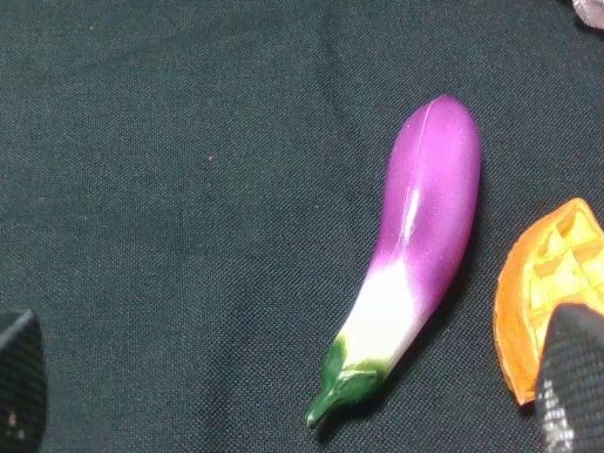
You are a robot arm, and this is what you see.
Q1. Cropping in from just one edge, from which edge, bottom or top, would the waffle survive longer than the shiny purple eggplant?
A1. top

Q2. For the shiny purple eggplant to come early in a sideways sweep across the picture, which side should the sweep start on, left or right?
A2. right

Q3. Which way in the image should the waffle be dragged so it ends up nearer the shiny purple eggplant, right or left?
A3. left

